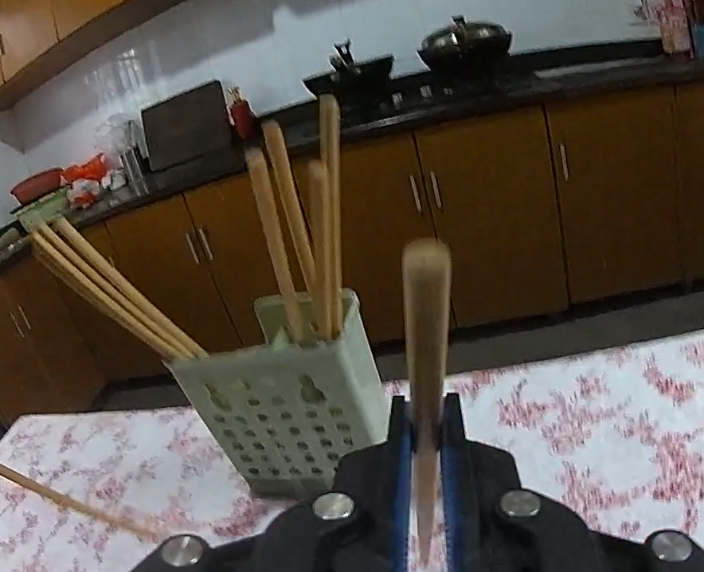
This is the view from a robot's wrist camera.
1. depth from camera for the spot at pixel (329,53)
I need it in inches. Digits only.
69.6
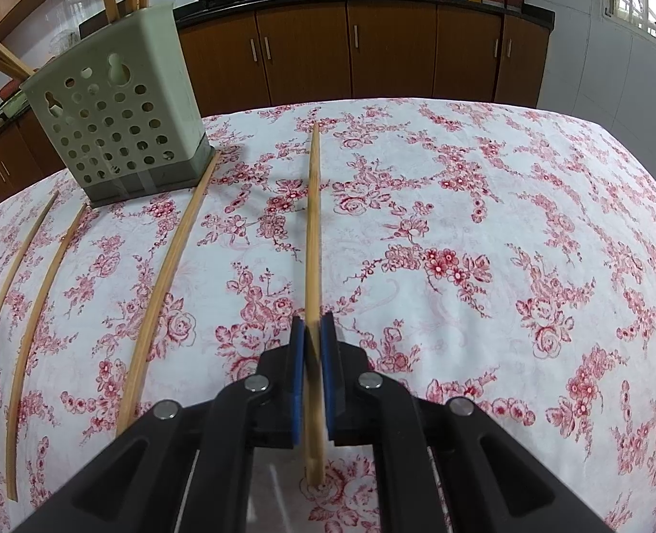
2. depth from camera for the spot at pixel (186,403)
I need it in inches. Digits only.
4.3
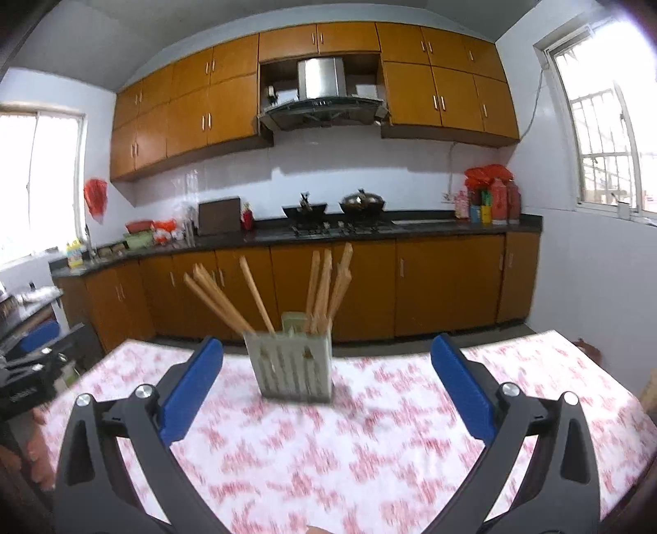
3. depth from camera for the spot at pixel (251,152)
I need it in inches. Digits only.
74.6
